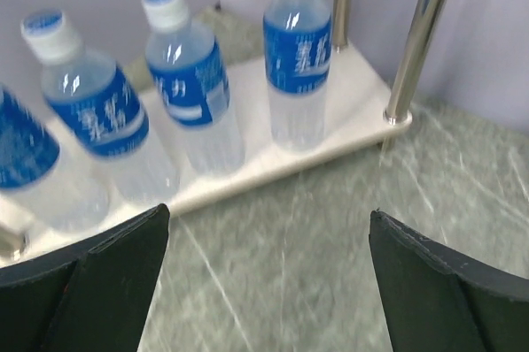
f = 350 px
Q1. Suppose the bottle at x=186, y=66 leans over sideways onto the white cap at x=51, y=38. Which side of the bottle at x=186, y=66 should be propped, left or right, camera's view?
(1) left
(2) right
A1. 1

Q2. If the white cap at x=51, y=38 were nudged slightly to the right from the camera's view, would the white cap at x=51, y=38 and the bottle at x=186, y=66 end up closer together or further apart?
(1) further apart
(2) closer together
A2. 2

